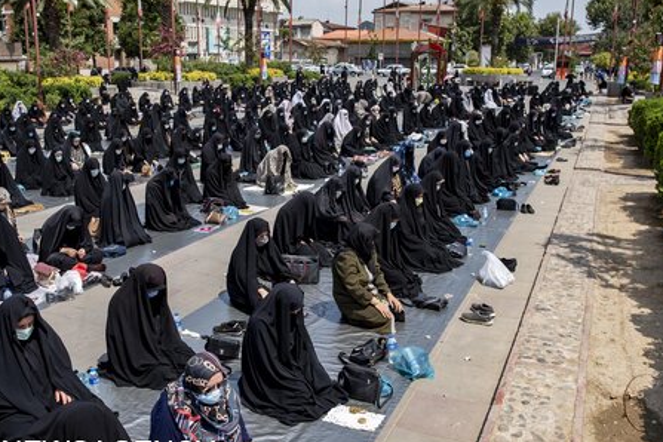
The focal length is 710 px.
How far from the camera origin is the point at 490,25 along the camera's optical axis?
187 feet

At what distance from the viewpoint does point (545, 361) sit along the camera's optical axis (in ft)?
24.4

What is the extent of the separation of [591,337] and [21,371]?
19.7ft

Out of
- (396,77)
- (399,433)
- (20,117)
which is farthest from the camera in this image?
(396,77)

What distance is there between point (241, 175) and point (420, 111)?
39.6 ft

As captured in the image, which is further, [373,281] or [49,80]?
[49,80]

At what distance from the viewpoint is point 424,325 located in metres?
8.39

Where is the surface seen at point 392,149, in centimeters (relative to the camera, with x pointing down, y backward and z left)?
(-217, -2151, -182)

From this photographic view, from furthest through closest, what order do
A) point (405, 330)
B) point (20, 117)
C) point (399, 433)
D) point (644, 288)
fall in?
1. point (20, 117)
2. point (644, 288)
3. point (405, 330)
4. point (399, 433)

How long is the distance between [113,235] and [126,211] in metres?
0.44

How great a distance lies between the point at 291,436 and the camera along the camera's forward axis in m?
5.94

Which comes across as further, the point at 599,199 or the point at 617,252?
the point at 599,199

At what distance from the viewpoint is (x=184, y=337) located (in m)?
7.92

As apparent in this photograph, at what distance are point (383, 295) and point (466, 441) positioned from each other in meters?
2.78

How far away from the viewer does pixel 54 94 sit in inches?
1154

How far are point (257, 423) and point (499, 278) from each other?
190 inches

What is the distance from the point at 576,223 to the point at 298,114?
38.7 ft

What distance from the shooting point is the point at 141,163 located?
17.1 m

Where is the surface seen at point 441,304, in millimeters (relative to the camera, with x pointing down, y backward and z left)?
(1031, -8823, -1345)

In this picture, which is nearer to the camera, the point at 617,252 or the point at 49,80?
the point at 617,252

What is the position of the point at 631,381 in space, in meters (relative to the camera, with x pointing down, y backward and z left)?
(1.58, -7.17, -2.94)

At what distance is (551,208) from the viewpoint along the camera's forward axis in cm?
1459

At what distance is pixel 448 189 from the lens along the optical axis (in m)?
13.6
